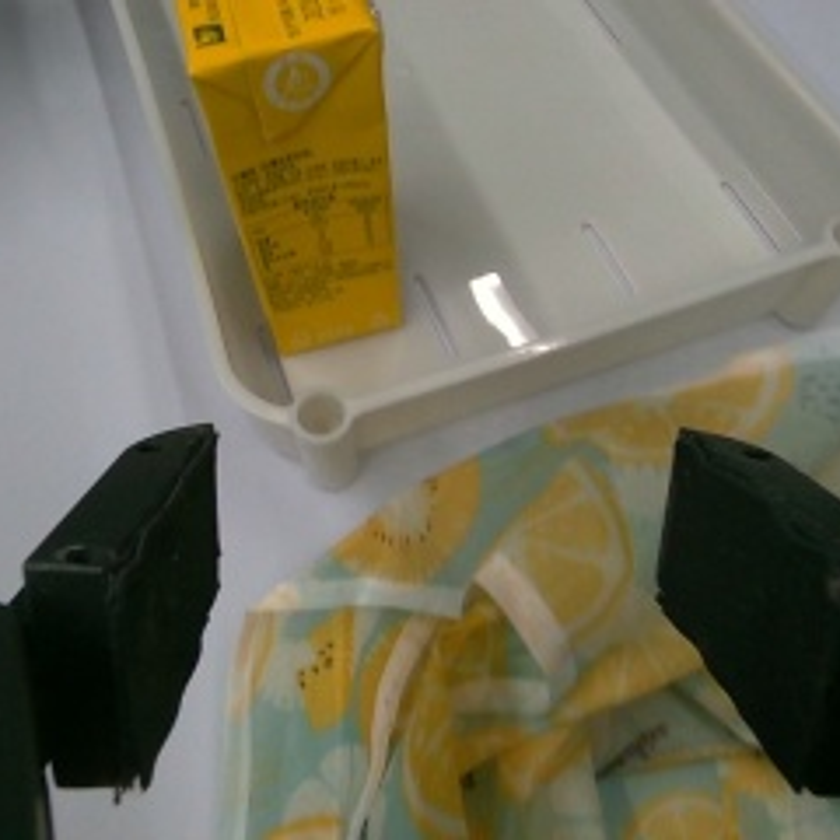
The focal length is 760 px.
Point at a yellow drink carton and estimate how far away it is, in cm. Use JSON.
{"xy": [281, 54], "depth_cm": 15.6}
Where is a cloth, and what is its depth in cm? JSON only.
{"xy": [477, 698], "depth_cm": 15.7}
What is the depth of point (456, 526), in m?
0.180
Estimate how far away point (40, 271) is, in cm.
27.6
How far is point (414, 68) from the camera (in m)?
0.311
